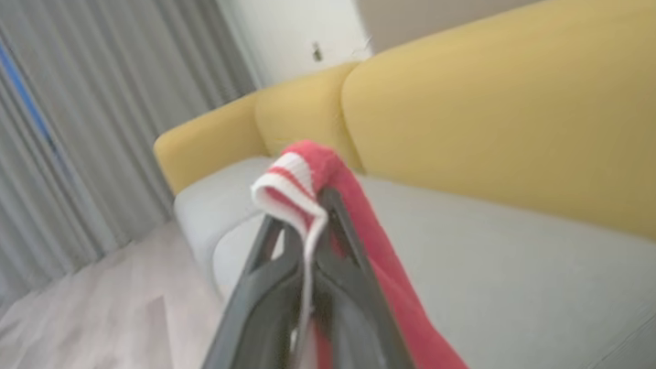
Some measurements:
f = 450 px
What's the distance to the point at (126,58) from the camera position? Give it in meters.
Answer: Roughly 3.17 m
What is the distance between the camera and the point at (575,23)? Give it in meters.
Answer: Roughly 0.72 m
distance the point at (126,58) and the point at (173,97)
Give it in meters.
Answer: Roughly 0.43 m
Estimate how far from the lens the point at (173,97) is. Give it in meters.
Answer: Roughly 3.33 m
which one is more distant the point at (274,52) or the point at (608,330)
Answer: The point at (274,52)
Depth estimate for the point at (78,313), please. Give it in meters.
Answer: Roughly 2.32 m
What is the distance between the camera and the point at (453,179)? Give it in meters.
Answer: Roughly 1.13 m
The point at (575,23) from the point at (78,313), distance? Give it in meters.
Answer: Roughly 2.53 m
